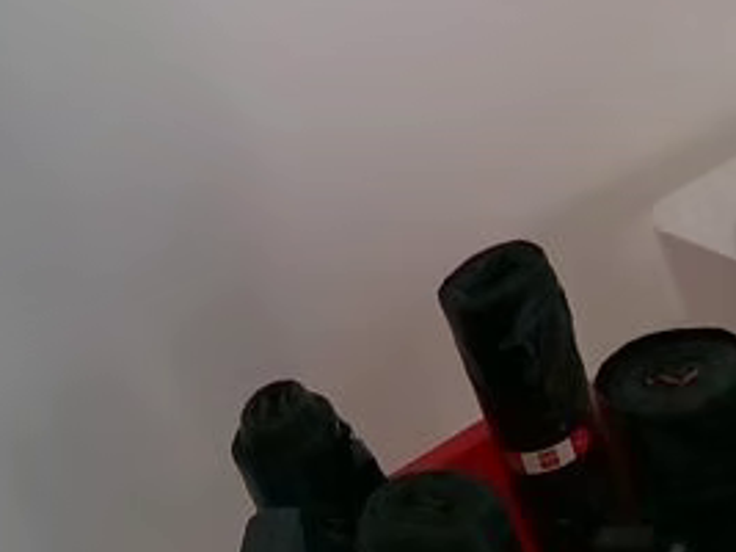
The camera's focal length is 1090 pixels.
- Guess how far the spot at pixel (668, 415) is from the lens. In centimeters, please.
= 29.5
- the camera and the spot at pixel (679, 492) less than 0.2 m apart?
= no
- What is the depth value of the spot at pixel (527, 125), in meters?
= 0.569
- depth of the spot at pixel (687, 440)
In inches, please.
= 11.6
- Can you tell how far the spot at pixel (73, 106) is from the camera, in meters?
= 0.480
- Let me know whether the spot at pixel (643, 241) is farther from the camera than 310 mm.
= yes
